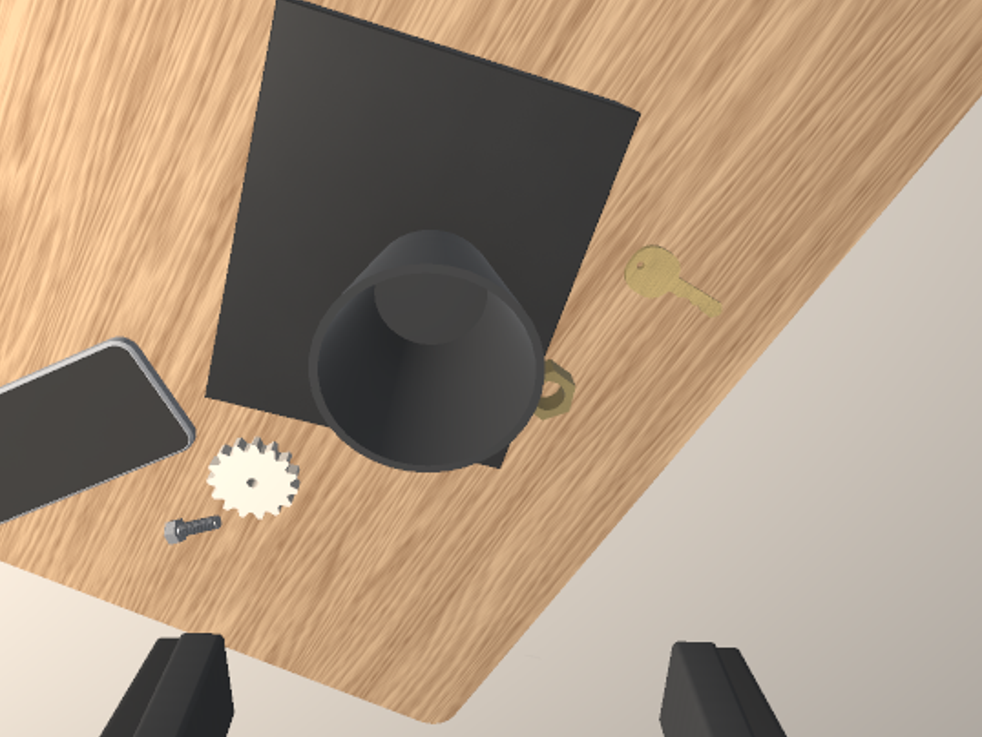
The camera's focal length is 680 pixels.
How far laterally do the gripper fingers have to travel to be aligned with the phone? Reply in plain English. I'd say 21.5 cm left.
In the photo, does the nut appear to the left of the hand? No.
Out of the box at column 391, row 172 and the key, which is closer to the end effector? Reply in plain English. Pretty sure it's the box.
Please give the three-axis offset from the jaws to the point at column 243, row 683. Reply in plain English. The point at column 243, row 683 is 14.0 cm left, 29.6 cm down and 24.6 cm forward.
